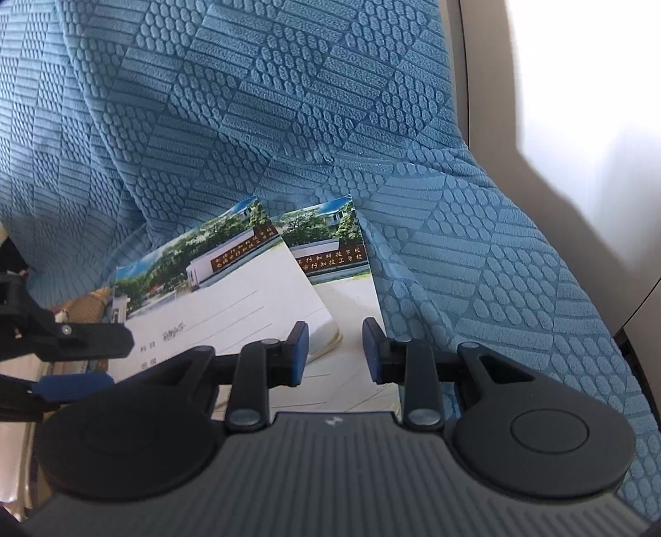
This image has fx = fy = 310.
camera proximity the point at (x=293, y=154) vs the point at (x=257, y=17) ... point at (x=257, y=17)
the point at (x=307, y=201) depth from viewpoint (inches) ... 10.9
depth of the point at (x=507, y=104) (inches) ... 11.6
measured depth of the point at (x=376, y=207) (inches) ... 9.8
